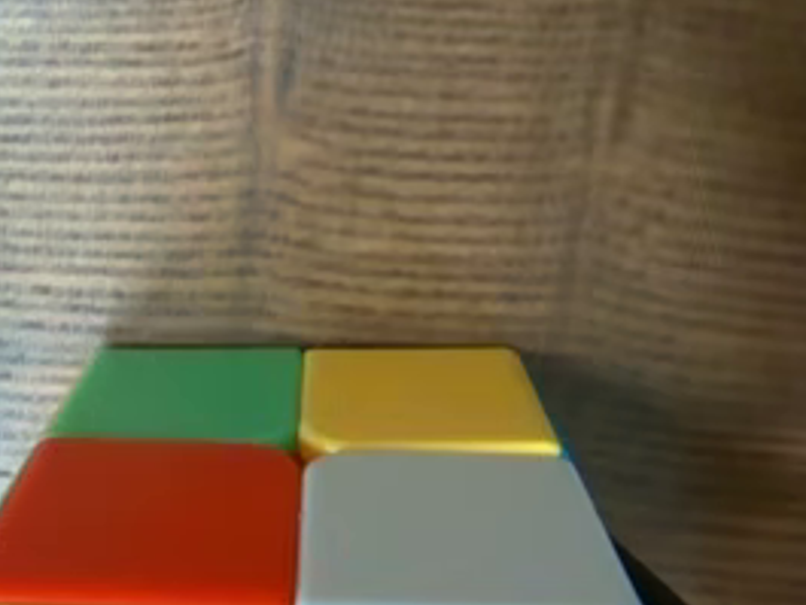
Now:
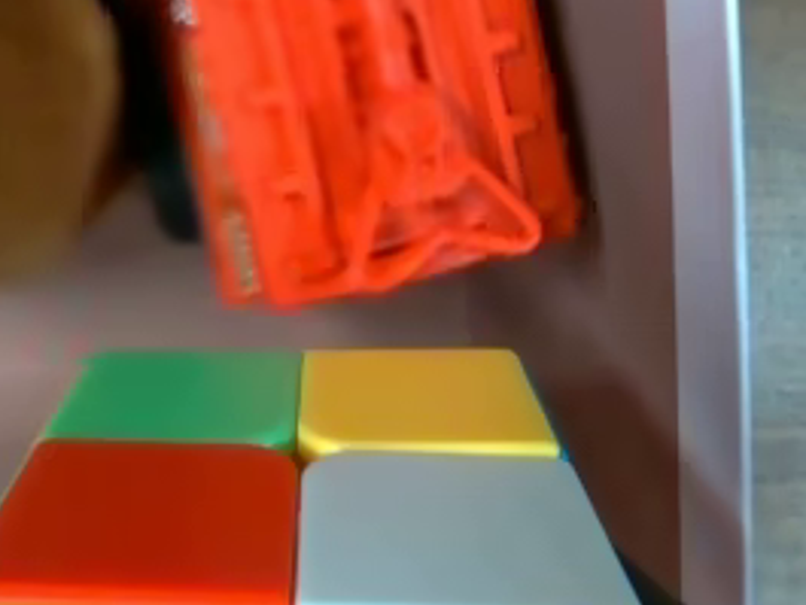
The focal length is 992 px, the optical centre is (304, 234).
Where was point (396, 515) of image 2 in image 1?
moved
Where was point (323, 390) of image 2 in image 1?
moved
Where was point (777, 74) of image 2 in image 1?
out of view
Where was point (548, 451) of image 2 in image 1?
on the gripper
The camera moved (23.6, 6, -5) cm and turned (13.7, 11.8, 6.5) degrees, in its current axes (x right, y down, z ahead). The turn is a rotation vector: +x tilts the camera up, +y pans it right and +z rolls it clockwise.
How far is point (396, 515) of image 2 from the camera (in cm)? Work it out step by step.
Match in image 1: it moved, so can't triangulate
Estimated depth ≈ 7.7 cm
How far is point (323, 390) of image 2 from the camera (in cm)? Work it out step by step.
Match in image 1: it moved, so can't triangulate
Estimated depth ≈ 9.7 cm
